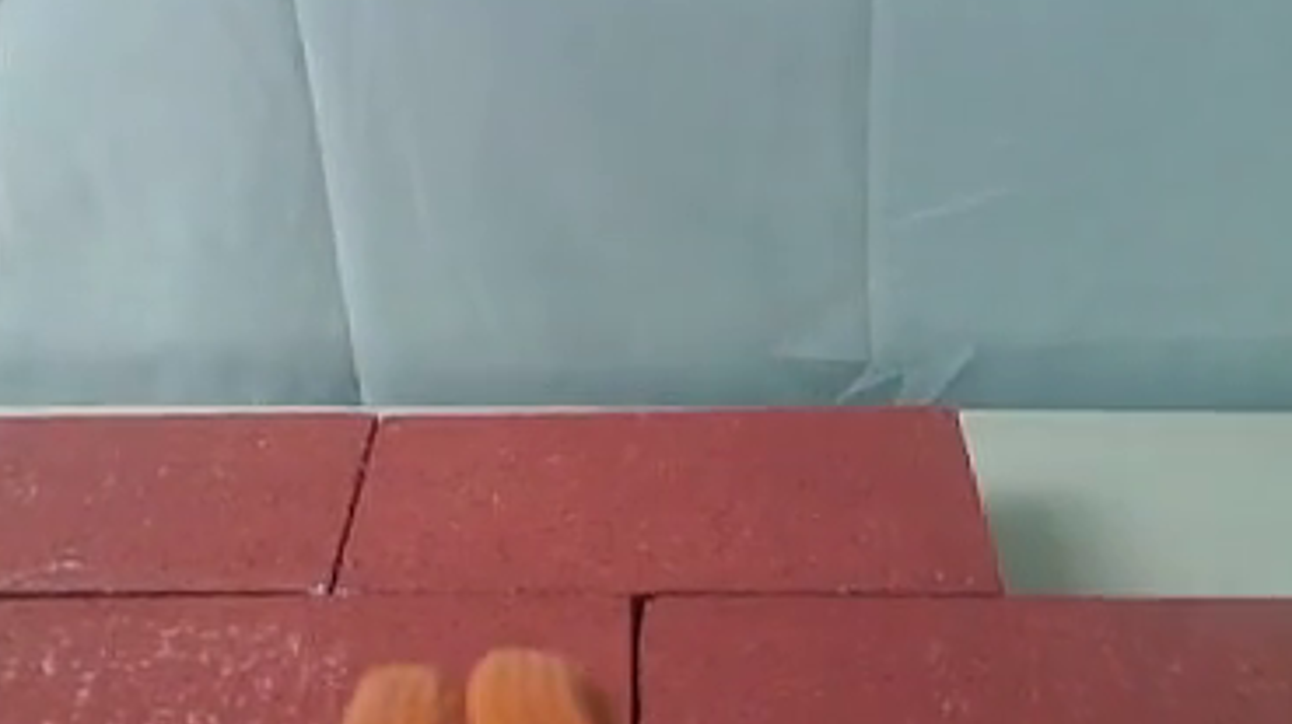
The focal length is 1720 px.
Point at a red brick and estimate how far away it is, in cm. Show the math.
Position in the image: (568, 501)
Edge pixels: (362, 501), (978, 501)
Apparent size = 978 - 362 = 616 px
Actual size: about 23.3 cm
Distance = focal length * actual size / apparent size = 1720 * 23.3 / 616 = 65.1 cm
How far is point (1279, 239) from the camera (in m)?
0.72
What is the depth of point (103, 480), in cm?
70.6
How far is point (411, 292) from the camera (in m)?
0.80
